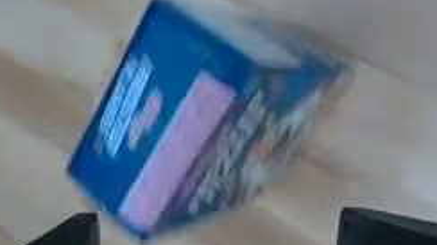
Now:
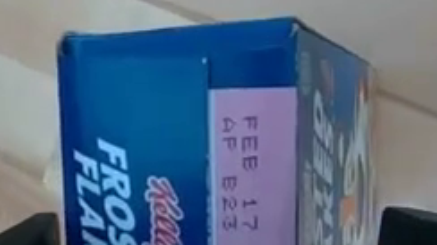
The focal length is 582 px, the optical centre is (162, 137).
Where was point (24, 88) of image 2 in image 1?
[83, 35]
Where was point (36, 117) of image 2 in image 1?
[91, 55]
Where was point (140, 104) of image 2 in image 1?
moved
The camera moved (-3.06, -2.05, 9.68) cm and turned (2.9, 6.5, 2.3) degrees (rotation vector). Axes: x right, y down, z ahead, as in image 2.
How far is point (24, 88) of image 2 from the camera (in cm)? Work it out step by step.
In image 1: (83, 35)
Lens distortion: small
Corrected for the turn = (83, 35) rotated by (-2.9, -6.5, -2.3) degrees = (12, 68)
Disparity in y = 68 - 88 = -20 px
Pixels from centre = 68 - 137 = -69 px
Depth = (focal length * move down - pixels from centre * move ahead) / disparity = (582 * (-2.05) - (-69) * 9.68) / (-20) = (-1193.1 - (-667.92)) / (-20) = -525.18 / (-20) = 26.3 cm
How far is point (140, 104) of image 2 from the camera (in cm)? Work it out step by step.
In image 1: it moved, so can't triangulate
Estimated depth: about 9.1 cm
